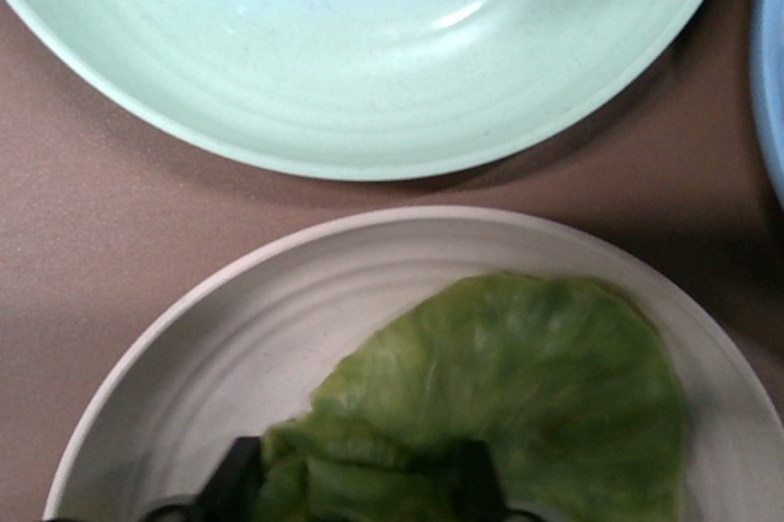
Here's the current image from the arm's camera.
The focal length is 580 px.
Input: Relative to my gripper, is the beige plate at pixel 213,350 on the left or the right? Tell me briefly.
Output: Left for the beige plate at pixel 213,350.
Input: Does the lettuce leaf at pixel 526,381 lie on the left-hand or right-hand side of the gripper? Tell me briefly.
Output: Going by the photo, right.
